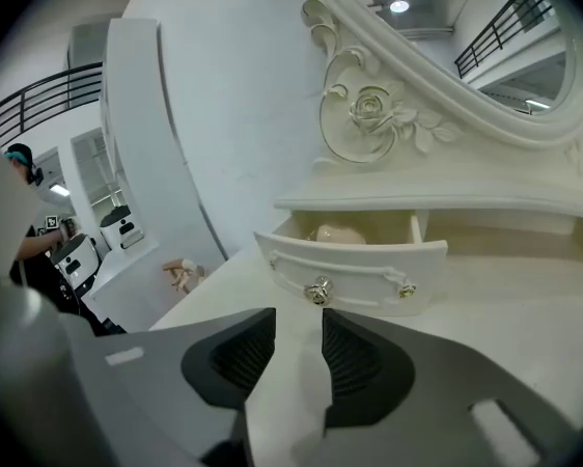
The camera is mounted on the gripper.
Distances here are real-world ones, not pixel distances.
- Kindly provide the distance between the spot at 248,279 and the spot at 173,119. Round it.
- about 32 inches
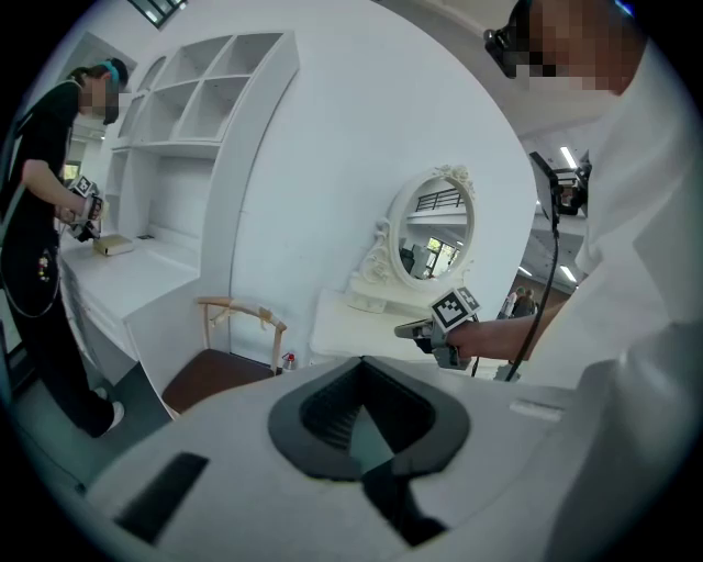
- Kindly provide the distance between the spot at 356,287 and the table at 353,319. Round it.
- about 6 inches
